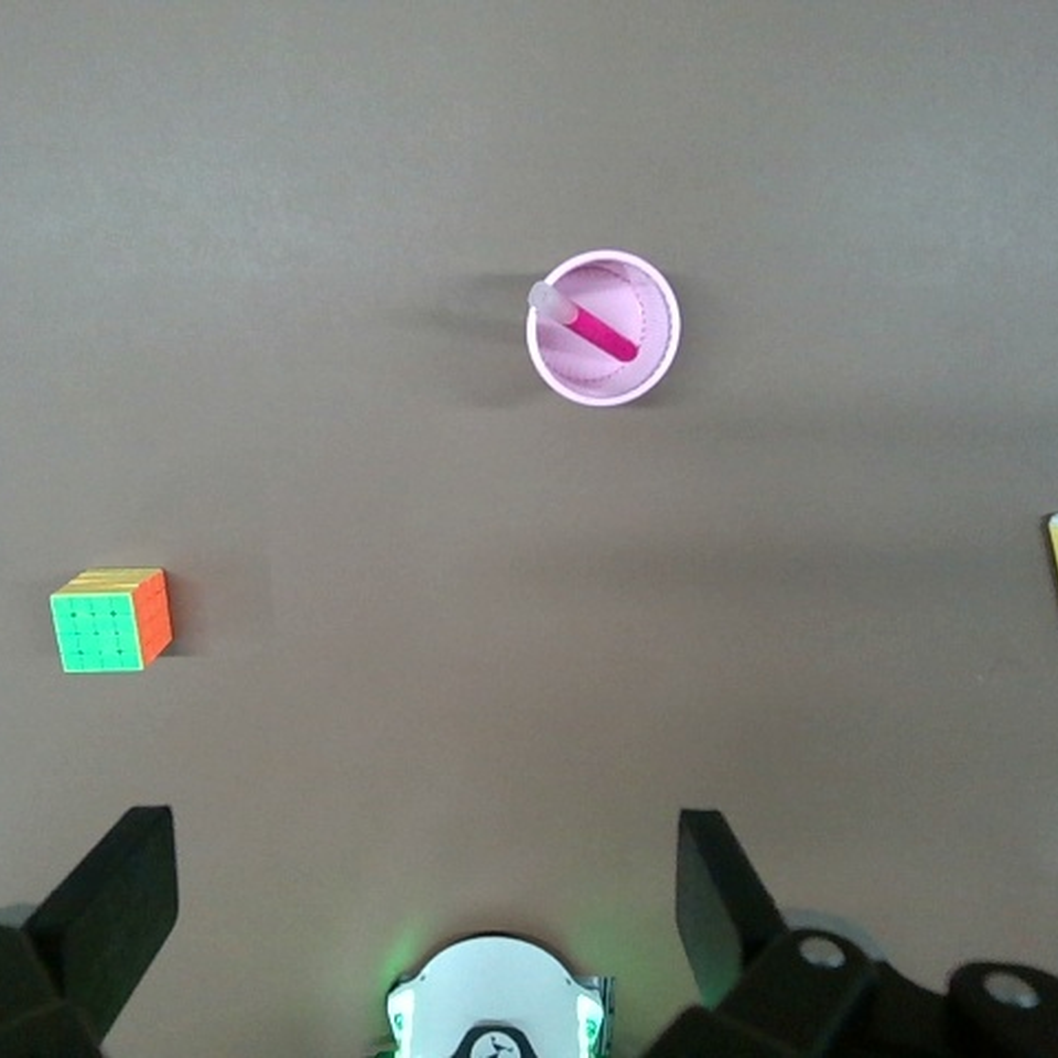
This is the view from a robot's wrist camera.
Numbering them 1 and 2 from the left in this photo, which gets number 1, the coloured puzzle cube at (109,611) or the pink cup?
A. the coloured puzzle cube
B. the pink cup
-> A. the coloured puzzle cube
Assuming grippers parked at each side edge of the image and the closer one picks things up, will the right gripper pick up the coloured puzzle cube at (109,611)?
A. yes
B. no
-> B. no
